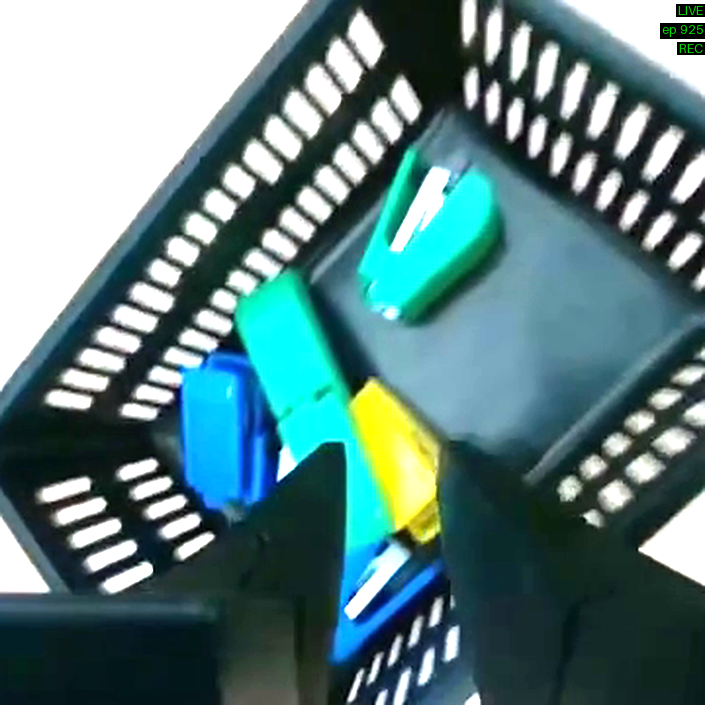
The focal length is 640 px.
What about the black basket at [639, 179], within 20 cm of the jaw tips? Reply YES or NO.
YES

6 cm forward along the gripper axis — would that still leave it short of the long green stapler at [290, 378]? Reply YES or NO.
NO

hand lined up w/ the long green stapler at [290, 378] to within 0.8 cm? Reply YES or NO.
NO

